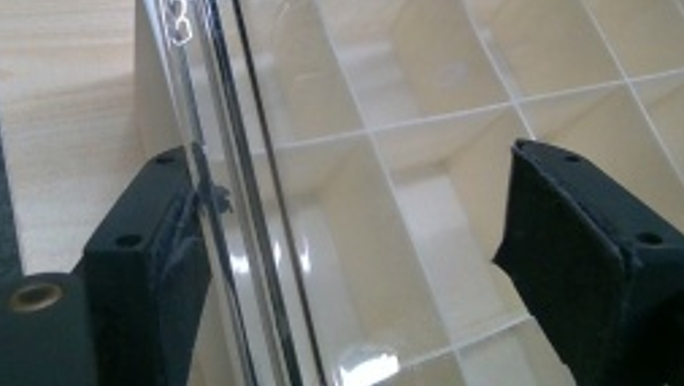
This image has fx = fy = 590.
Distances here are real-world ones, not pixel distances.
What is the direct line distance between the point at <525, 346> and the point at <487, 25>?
Approximately 14.3 cm.

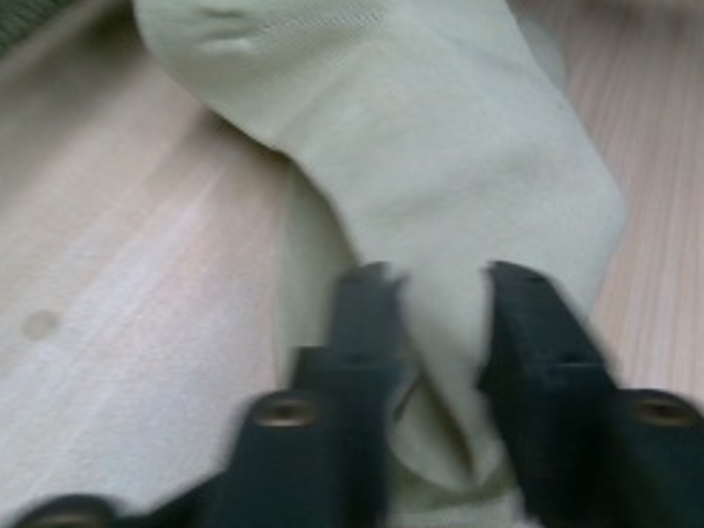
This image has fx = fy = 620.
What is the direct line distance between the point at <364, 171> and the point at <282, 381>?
Approximately 4.5 cm.

